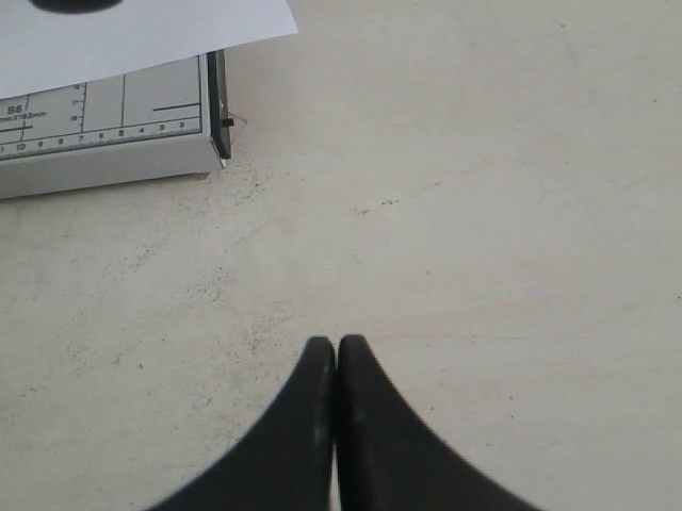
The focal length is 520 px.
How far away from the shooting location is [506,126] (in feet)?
0.980

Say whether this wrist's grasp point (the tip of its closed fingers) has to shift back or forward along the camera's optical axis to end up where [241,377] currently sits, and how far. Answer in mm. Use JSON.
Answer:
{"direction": "forward", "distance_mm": 128}

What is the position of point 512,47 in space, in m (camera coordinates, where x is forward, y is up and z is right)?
(0.323, 0.113, 0.105)

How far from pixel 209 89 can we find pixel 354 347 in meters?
0.205

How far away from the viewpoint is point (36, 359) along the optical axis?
10.17 inches

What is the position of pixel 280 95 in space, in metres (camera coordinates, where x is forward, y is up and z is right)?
(0.318, 0.083, -0.035)

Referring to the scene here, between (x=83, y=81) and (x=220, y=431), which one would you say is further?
(x=83, y=81)

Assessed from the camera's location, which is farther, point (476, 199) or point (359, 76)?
point (359, 76)

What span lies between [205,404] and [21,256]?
0.132m

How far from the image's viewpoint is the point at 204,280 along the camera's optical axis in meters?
0.270

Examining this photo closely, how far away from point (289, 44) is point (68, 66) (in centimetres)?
12.8

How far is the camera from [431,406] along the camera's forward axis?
0.238 metres

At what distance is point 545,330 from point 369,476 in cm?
20.6

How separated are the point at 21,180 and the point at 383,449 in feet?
0.888

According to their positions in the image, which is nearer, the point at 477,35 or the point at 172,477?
the point at 172,477

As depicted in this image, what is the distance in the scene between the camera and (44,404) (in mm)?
249

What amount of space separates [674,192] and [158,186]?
276 mm

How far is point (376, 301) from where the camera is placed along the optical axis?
260mm

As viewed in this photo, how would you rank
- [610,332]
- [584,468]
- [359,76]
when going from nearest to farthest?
1. [584,468]
2. [610,332]
3. [359,76]

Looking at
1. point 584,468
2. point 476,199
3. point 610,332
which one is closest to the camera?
point 584,468

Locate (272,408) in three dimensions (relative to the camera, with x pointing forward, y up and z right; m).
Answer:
(0.085, -0.028, -0.011)

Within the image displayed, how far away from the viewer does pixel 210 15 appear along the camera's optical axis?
297 millimetres

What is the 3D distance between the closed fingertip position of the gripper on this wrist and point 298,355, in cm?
13.5

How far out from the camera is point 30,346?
0.261 metres

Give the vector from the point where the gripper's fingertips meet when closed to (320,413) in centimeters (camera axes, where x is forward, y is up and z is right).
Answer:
(-3.7, 0.3, -0.2)

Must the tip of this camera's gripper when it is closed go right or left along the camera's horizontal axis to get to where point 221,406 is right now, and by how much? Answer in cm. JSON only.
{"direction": "left", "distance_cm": 5.4}

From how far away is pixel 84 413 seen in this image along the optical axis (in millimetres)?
246
